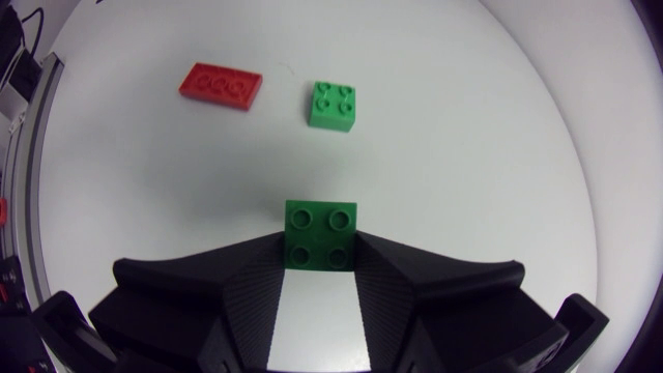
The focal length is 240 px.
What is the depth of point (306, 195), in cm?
16.0
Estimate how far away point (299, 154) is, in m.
0.168
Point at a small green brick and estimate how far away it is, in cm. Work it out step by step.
Position in the image: (321, 222)
Opposite edges: (318, 269), (321, 202)
Size in pixels = sqrt((321 - 318)^2 + (269 - 202)^2) = 67 px
Real size ≈ 3.1 cm
Distance from the camera = focal length * real size / size in pixels = 240 * 3.1 / 67 = 11.1 cm
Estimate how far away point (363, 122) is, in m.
0.185
